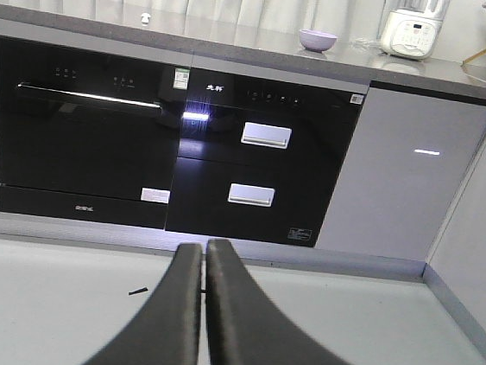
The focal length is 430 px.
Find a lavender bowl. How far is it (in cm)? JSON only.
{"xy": [318, 38], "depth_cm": 142.2}
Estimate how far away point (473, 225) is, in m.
1.492
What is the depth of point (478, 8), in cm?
189.4
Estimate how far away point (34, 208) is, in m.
1.524
